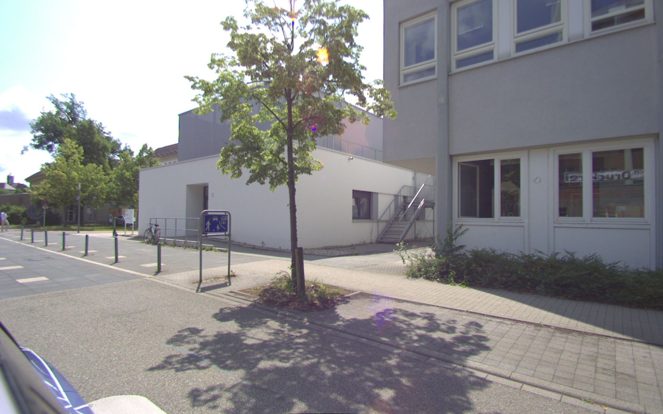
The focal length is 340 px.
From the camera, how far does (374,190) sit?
737 inches

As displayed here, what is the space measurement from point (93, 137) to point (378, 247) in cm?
4652

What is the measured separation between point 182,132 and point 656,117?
23010 mm

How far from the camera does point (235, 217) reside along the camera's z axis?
16346 mm

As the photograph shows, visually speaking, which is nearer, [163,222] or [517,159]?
[517,159]

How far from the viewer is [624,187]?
8.25 metres

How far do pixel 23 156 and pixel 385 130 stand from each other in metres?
57.5

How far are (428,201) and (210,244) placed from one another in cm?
1330

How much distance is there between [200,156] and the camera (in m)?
21.5

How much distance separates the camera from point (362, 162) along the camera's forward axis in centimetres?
1793

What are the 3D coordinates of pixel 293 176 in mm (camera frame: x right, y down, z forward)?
(-643, -556, 6670)

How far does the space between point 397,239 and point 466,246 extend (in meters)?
8.75

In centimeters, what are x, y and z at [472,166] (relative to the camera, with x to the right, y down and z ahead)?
(481, -125, 1135)

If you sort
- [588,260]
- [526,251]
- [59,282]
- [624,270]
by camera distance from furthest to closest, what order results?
1. [59,282]
2. [526,251]
3. [588,260]
4. [624,270]

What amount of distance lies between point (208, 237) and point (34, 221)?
143ft

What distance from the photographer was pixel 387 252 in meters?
14.8

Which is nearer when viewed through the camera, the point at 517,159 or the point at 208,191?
the point at 517,159

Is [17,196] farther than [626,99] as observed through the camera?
Yes

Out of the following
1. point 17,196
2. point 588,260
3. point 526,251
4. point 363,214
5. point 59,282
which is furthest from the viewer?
point 17,196

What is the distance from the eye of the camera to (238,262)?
10950 millimetres

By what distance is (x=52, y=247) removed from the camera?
658 inches

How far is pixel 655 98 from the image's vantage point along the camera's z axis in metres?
6.98

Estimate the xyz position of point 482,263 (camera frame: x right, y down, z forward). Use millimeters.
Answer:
(3404, 1228, 7503)
